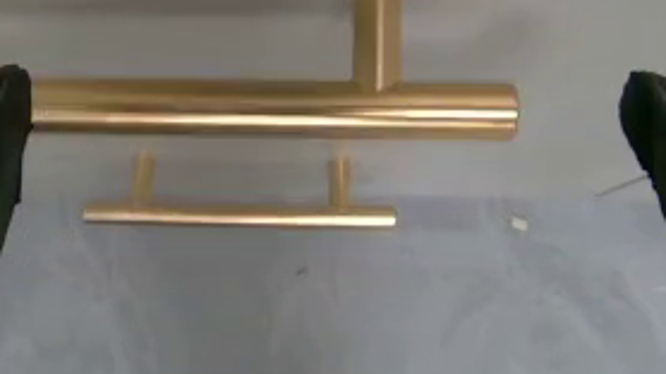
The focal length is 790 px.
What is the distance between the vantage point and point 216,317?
1.861ft

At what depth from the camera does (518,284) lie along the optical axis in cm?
58.2

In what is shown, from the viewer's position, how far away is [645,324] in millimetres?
582

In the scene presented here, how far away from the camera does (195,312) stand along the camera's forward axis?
56.7cm

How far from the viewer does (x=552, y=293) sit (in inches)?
22.94

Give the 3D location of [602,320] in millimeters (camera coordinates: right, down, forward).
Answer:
(189, 92, 581)

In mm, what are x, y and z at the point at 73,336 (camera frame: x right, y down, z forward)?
(-184, 106, 560)

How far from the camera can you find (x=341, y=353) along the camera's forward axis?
0.568 meters

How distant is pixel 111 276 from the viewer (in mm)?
569

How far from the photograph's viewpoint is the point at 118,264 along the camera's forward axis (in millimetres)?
571

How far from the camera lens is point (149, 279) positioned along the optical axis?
570 mm

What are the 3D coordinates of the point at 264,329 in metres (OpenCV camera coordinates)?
(-0.048, 0.100, 0.568)
